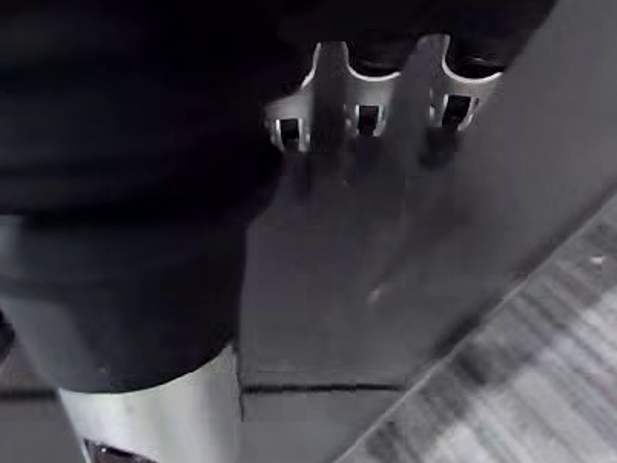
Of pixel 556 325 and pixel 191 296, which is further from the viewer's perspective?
pixel 556 325

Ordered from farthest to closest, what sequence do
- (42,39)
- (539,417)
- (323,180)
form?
(539,417)
(323,180)
(42,39)

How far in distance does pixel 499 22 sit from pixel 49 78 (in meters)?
0.054

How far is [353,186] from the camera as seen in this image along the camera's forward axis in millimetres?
163

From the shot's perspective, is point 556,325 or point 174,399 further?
point 556,325

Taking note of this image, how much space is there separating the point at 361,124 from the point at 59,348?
0.382 feet

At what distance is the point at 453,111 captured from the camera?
139mm

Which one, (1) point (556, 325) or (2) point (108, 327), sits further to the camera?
(1) point (556, 325)

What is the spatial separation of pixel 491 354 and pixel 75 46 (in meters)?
0.659

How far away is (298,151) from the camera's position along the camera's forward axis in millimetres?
142

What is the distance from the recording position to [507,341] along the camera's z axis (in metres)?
0.611

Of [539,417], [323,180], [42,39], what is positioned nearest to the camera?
[42,39]

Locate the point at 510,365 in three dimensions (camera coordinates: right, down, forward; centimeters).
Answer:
(26.2, 17.5, 59.9)

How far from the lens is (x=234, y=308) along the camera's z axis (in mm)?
63

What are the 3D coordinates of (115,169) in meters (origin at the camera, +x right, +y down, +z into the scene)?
(-0.020, -0.006, 0.047)

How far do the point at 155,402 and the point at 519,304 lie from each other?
0.642 metres

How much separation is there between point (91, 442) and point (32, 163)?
3.7 centimetres

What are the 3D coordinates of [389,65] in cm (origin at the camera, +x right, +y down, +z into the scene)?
(1.9, -3.8, 11.1)

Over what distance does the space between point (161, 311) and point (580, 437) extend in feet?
2.059

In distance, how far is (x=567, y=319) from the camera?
57.9 cm

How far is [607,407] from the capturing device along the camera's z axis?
0.528 m

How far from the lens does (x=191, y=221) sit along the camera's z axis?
0.052 metres

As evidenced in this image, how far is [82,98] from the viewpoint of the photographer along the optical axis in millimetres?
43
